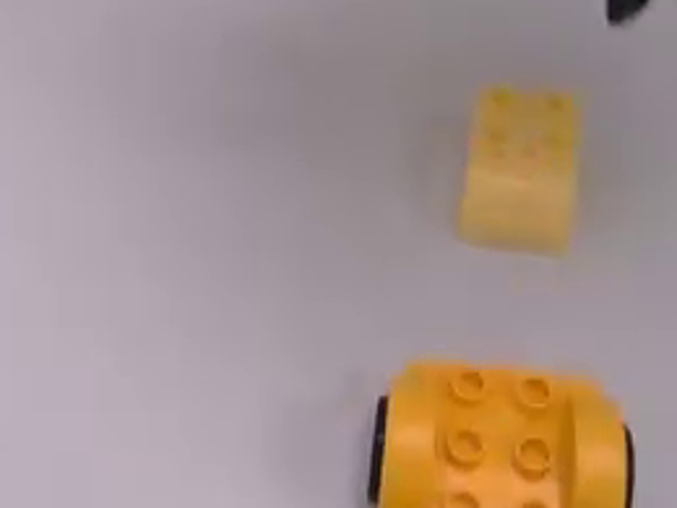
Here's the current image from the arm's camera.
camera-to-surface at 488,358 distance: 0.292 metres
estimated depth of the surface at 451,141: 0.336 metres
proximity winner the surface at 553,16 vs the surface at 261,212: the surface at 261,212
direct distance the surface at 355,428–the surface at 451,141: 0.106 metres
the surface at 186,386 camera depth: 0.287 metres
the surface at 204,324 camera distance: 0.298 metres
